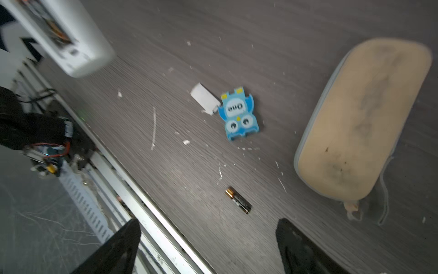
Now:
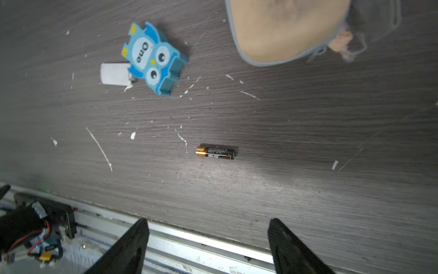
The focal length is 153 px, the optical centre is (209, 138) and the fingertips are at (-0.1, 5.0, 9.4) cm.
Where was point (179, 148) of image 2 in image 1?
[214, 177]
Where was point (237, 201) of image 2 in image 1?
[229, 241]
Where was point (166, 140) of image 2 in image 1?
[208, 164]
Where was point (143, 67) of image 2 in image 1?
[230, 115]
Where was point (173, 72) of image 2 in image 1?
[245, 133]
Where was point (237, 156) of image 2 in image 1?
[250, 213]
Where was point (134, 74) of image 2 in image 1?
[220, 112]
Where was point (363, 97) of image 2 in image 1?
[344, 241]
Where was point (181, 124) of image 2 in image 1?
[226, 164]
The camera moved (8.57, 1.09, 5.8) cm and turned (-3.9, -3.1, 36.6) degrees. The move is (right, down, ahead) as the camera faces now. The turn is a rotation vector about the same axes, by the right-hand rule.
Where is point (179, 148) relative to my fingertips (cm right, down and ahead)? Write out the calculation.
Match in image 1: (214, 177)
Lens distortion: small
Without the rotation = (214, 177) rotated by (3.9, 3.1, -36.6) degrees = (241, 154)
Disparity in x = 241 − 179 = 62 px
Pixels from centre = 241 − 209 = 32 px
Depth = (focal length × move right − pixels from centre × move ahead) / disparity = (153 × 8.57 − 32 × 5.8) / 62 = (1311.21 − 185.6) / 62 = 1125.61 / 62 = 18.2 cm
Right of the camera = (x − centre x) × depth / focal length = (179 − 209) × 18.2 / 153 = -3.6 cm
Down from the camera = (y − centre y) × depth / focal length = (148 − 138) × 18.2 / 153 = 1.2 cm
From the fingertips = (right, down, depth) − fingertips = (-3.6, 1.2, 18.2) − (-0.1, 5.0, 9.4) = (-3.5, -3.8, 8.8) cm
Between the fingers? no
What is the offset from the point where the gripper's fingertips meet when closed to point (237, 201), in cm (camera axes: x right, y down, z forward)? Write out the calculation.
Match in image 1: (229, 241)
Lens distortion: small, but non-square pixels can throw off triangulation
Depth by eye ≈ 17.4 cm
Right of the camera ≈ 3.2 cm
Down from the camera ≈ 6.8 cm
From the fingertips = (right, down, depth) − fingertips = (3.2, 6.8, 17.4) − (-0.1, 5.0, 9.4) = (3.3, 1.8, 8.0) cm
Between the fingers? no
